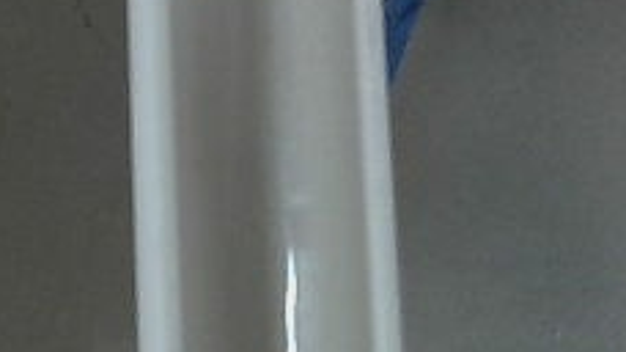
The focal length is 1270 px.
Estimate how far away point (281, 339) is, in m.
0.149
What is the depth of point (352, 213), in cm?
14.9
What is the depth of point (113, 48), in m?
0.223
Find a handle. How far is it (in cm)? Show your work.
Position in the image: (264, 232)
Endpoints: (142, 310), (397, 299)
Size in the image = sqrt((397 - 142)^2 + (310 - 299)^2) = 255 px
True size: about 2.9 cm
Distance from the camera = focal length * true size / size in the image = 1270 * 2.9 / 255 = 14.4 cm
